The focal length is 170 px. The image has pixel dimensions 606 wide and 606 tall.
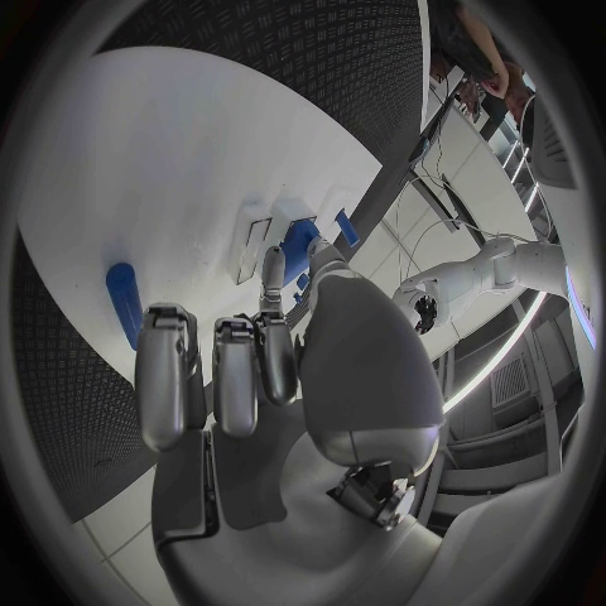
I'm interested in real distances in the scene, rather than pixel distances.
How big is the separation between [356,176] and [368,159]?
0.088ft

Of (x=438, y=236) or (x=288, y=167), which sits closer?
(x=288, y=167)

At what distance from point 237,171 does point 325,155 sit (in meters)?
0.083

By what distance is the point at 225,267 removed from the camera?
126 millimetres

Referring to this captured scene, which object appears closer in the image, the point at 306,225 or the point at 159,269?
the point at 159,269

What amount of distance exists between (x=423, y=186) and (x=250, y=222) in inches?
36.31

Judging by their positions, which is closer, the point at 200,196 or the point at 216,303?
the point at 200,196

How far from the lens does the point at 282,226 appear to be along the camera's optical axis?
124 mm

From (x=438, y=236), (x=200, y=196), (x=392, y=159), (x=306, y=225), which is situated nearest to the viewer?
(x=200, y=196)

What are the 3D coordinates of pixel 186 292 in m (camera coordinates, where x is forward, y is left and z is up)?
(0.106, 0.081, 0.005)

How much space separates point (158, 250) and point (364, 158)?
23.2 cm

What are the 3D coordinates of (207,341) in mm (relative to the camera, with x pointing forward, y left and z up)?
(184, 110, -39)

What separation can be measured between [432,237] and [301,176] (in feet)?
4.855

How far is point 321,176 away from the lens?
0.465 feet

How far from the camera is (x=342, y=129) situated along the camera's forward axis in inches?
4.50

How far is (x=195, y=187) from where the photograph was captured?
6.5 centimetres

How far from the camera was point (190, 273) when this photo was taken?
98 mm

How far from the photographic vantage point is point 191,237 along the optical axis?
0.271 feet

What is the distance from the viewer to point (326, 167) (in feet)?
0.450

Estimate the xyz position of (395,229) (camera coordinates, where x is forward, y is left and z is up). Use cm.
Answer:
(129.0, -84.1, 50.2)

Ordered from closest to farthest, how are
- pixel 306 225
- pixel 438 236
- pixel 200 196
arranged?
pixel 200 196
pixel 306 225
pixel 438 236

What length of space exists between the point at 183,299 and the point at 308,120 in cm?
13.2

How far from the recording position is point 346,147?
0.137 meters
